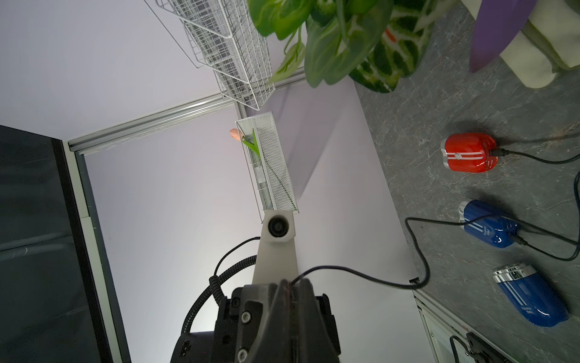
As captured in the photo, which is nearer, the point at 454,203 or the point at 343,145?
the point at 454,203

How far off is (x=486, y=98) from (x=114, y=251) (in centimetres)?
99.8

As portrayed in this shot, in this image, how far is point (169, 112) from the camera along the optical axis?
675 millimetres

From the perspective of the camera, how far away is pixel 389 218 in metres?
0.676

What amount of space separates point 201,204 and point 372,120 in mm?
601

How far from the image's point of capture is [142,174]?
2.269ft

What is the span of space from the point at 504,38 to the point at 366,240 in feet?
1.856

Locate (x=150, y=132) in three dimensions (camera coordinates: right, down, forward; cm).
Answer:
(-48.3, -14.1, 69.6)

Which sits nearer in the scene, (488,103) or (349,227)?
(488,103)

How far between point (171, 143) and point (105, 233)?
1.165 feet

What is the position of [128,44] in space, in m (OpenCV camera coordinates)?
(-0.341, -0.257, 0.424)

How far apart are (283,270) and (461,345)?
23.07 inches

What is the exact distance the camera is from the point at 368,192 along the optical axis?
683 millimetres

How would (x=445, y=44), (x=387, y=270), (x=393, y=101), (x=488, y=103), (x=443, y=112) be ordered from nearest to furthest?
(x=488, y=103) → (x=445, y=44) → (x=443, y=112) → (x=393, y=101) → (x=387, y=270)

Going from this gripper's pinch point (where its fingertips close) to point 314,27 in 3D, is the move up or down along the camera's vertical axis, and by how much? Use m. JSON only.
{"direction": "up", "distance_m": 0.130}

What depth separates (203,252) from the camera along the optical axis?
67.4cm

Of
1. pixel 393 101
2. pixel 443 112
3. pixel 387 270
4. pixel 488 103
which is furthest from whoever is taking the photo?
pixel 387 270

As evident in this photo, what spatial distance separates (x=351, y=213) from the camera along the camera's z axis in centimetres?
68.0

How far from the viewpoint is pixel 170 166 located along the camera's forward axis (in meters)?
0.693

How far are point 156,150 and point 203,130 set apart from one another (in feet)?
0.564

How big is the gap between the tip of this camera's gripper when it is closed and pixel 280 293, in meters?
0.011

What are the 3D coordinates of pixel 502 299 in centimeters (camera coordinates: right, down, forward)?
(35.7, 19.4, 34.3)

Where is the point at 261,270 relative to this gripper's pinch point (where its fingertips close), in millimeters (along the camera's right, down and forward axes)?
(-27, 27, 85)

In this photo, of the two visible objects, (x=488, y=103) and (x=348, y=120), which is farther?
(x=348, y=120)

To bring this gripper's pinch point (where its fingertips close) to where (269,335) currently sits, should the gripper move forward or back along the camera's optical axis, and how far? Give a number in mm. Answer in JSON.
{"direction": "back", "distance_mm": 29}

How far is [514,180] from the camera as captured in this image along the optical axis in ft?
0.889

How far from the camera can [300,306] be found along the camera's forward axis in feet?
0.267
